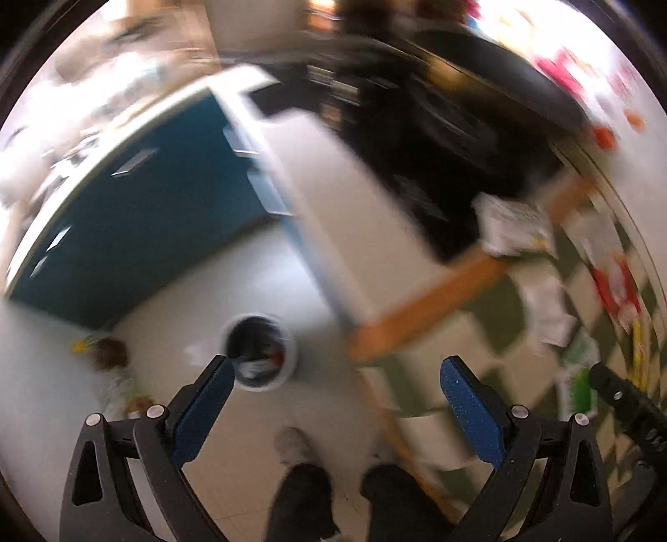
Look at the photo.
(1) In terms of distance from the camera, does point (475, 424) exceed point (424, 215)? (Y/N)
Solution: N
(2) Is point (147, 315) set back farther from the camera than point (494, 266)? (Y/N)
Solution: Y
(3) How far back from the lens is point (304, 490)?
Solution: Estimated at 56.6 cm.
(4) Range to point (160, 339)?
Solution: Roughly 97.5 cm.
